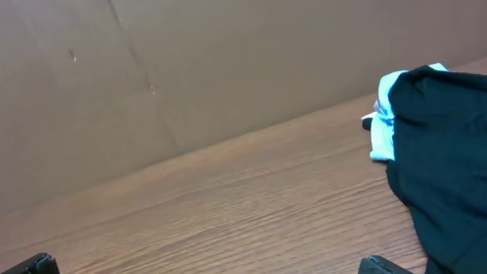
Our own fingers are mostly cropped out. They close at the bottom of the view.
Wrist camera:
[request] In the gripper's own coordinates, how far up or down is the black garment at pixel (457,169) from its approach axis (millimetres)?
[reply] down: 67
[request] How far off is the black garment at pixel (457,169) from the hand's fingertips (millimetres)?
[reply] 318
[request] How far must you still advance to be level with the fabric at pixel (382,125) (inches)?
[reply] 14
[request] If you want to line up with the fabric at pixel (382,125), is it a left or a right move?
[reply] right
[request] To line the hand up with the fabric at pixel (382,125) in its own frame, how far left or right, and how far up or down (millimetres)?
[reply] right: 248, then down: 79
